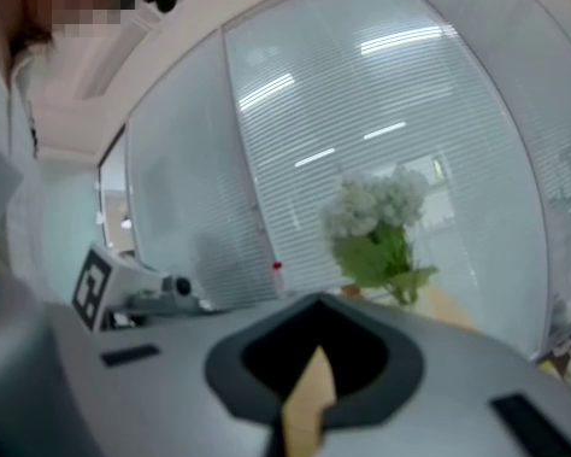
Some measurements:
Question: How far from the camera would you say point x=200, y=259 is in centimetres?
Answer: 89.2 cm

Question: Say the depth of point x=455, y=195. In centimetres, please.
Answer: 43.9 cm

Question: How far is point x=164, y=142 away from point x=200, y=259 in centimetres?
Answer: 72.8 cm

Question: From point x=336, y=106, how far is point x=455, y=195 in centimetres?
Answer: 53.7 cm

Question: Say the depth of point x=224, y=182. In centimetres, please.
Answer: 78.4 cm

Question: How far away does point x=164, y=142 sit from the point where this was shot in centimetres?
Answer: 95.2 cm

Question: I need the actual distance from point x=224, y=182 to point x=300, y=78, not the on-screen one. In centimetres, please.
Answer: 55.0 cm

